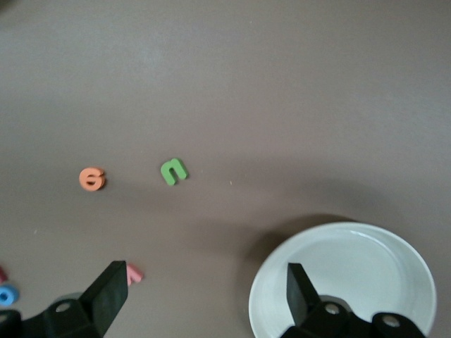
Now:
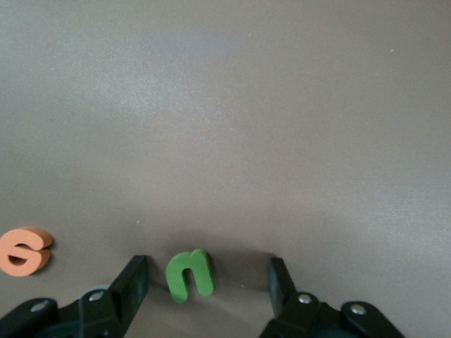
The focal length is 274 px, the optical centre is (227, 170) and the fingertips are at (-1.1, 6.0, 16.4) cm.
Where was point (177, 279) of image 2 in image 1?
[167, 173]
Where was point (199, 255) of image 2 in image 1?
[175, 161]
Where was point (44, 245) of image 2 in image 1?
[100, 174]
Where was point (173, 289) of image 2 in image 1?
[167, 179]
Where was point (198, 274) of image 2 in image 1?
[177, 169]
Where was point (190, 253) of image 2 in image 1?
[171, 160]
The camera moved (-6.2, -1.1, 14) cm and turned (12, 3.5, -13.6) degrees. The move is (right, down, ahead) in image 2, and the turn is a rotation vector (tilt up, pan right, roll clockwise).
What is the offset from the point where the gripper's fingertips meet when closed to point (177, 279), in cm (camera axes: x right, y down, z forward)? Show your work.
Match in image 1: (167, 173)
Lens distortion: small
Corrected for the turn = (167, 173) rotated by (-12, -3.5, 13.6) degrees = (142, 214)
Shift in y = 214 - 279 = -65 px
Pixels from centre = 214 - 170 = 44 px
Depth = (focal length · move down - pixels from centre · move ahead) / shift = (274 · (-1.1) - 44 · 14) / (-65) = (-301.4 - 616) / (-65) = -917.4 / (-65) = 14.1 cm
Right of the camera = (x - centre x) · depth / focal length = (177 - 227) · 14.1 / 274 = -2.6 cm
Down from the camera = (y - centre y) · depth / focal length = (279 - 170) · 14.1 / 274 = 5.6 cm
From the fingertips = (right, down, depth) - fingertips = (-2.6, 5.6, 14.1) - (-1.1, 6.0, 16.4) = (-1.5, -0.4, -2.3) cm
Would closing now pinch that exact spot? yes
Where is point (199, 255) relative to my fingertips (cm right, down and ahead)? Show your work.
Match in image 1: (175, 161)
Lens distortion: small
Corrected for the turn = (175, 161) rotated by (-12, -3.5, 13.6) degrees = (154, 204)
Shift in y = 204 - 255 = -51 px
Pixels from centre = 204 - 170 = 34 px
Depth = (focal length · move down - pixels from centre · move ahead) / shift = (274 · (-1.1) - 34 · 14) / (-51) = (-301.4 - 476) / (-51) = -777.4 / (-51) = 15.2 cm
Right of the camera = (x - centre x) · depth / focal length = (199 - 227) · 15.2 / 274 = -1.6 cm
Down from the camera = (y - centre y) · depth / focal length = (255 - 170) · 15.2 / 274 = 4.7 cm
From the fingertips = (right, down, depth) - fingertips = (-1.6, 4.7, 15.2) - (-1.1, 6.0, 16.4) = (-0.5, -1.3, -1.2) cm
Would closing now pinch that exact spot? maybe
